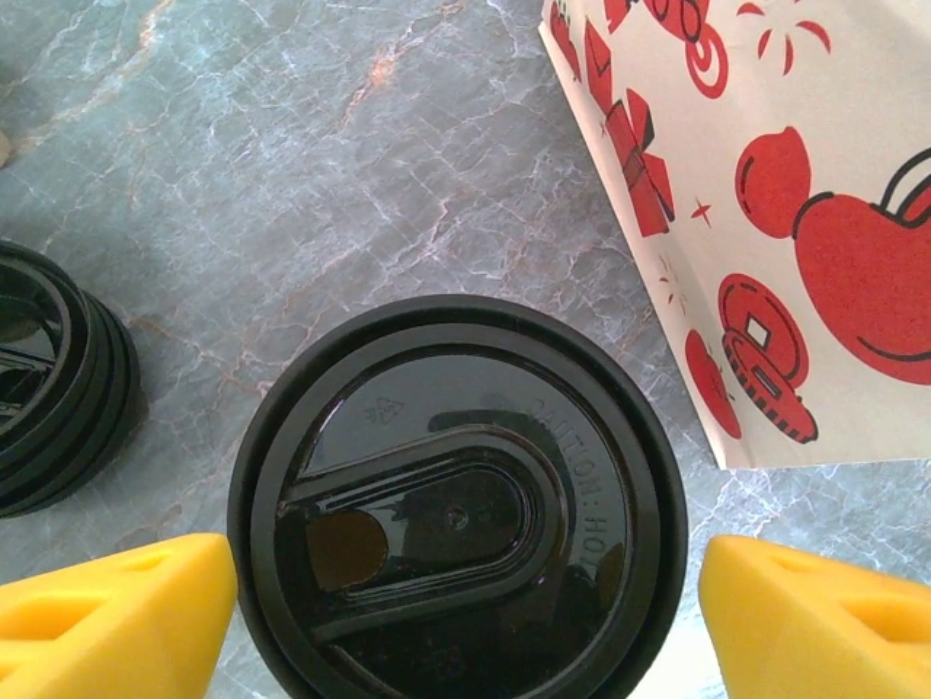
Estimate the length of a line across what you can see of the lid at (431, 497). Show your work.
Real size: about 8.6 cm
Edges: (230, 498), (681, 496)
Size in the image = sqrt((681 - 230)^2 + (498 - 496)^2) = 451 px
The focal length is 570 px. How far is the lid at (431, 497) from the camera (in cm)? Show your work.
Distance from the camera = focal length * real size / size in the image = 570 * 8.6 / 451 = 10.9 cm
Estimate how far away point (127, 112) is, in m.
0.258
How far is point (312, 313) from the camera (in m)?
0.235
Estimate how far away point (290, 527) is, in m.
0.101
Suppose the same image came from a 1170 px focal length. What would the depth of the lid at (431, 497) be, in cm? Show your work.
Distance from the camera = focal length * real size / size in the image = 1170 * 8.6 / 451 = 22.3 cm
